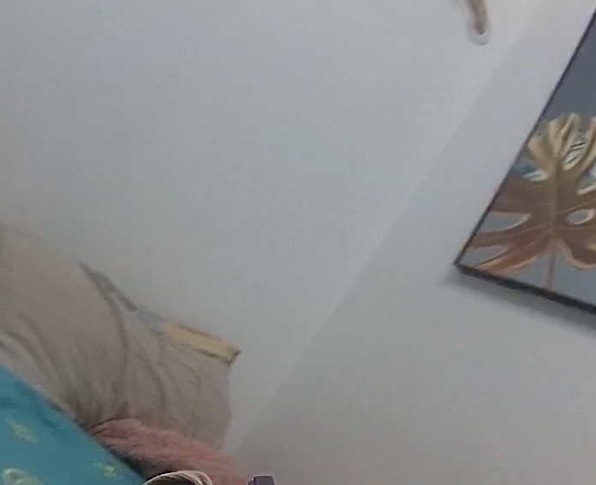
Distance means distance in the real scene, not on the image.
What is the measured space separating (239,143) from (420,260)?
537mm

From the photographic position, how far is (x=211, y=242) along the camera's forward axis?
147.3cm

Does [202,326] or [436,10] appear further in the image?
[436,10]

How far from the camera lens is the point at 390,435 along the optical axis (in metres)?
1.324

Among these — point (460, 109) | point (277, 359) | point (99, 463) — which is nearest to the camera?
point (99, 463)

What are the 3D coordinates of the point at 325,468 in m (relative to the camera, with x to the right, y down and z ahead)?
(0.068, 0.509, 1.384)

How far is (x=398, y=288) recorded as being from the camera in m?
1.590

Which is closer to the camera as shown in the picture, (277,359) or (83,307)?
(83,307)

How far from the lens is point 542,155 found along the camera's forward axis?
150.6cm

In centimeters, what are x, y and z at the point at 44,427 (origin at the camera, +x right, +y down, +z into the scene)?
(-40.5, 29.1, 93.0)

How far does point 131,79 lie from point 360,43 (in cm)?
62.8

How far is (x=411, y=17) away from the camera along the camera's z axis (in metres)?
1.704

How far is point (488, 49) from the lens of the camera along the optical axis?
187.9 cm

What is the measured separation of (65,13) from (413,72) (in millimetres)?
952

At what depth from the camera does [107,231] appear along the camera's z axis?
1332 millimetres

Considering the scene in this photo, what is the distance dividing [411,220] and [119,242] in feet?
2.575

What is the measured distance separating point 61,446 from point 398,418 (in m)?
0.729

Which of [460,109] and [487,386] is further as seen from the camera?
[460,109]

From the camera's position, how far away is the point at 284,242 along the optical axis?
1579 mm

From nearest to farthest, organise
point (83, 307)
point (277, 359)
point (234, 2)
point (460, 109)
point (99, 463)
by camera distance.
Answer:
point (99, 463), point (83, 307), point (234, 2), point (277, 359), point (460, 109)

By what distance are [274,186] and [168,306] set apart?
386 millimetres

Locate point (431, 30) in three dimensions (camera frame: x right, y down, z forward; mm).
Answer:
(394, -620, 1751)

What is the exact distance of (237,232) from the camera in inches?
59.33
